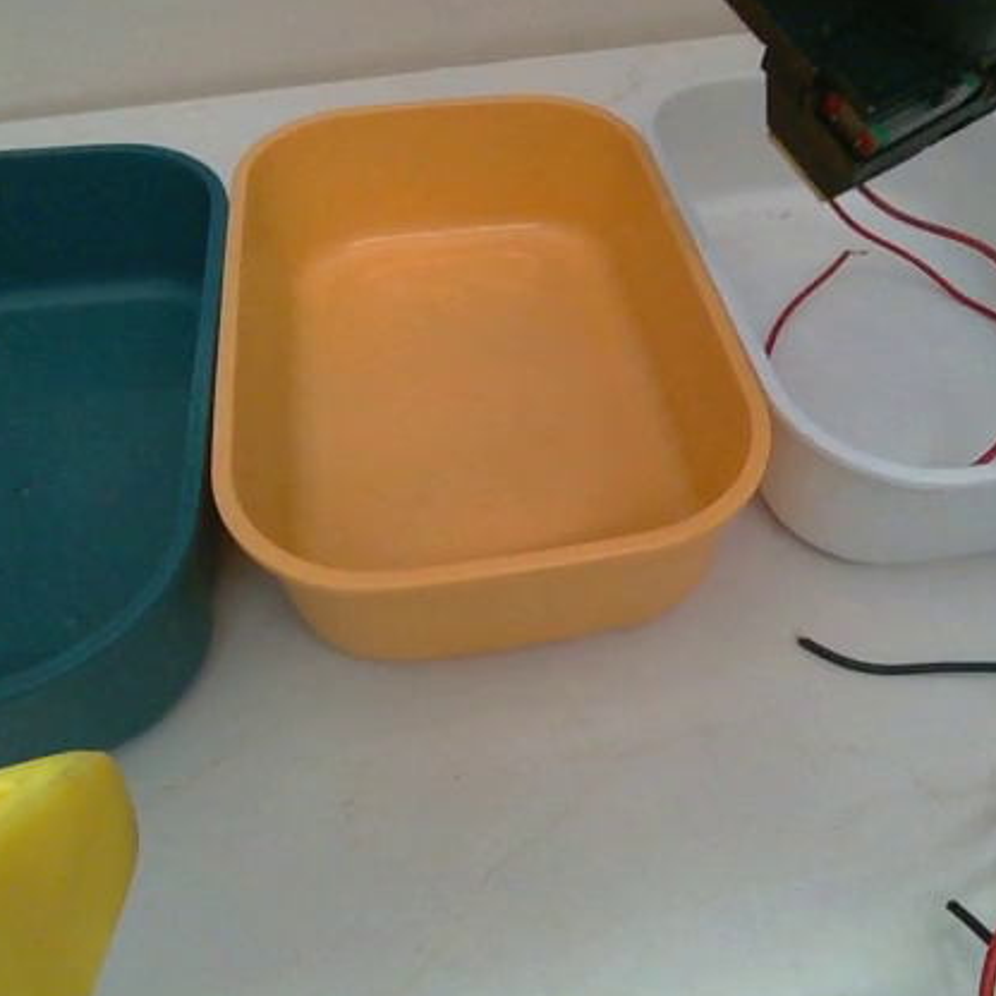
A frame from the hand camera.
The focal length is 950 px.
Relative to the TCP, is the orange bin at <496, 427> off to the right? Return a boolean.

False

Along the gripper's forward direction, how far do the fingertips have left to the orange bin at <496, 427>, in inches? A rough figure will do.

Around 10 inches to go.

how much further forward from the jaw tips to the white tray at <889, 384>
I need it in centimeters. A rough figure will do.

29 centimeters along the approach axis.

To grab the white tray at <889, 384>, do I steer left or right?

Right, I think.

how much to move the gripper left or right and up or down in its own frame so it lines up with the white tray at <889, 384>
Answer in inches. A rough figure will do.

Go 5 inches right and 3 inches down.

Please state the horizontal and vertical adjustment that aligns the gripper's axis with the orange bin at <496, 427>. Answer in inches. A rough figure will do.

Move 1 inch left and 3 inches down.

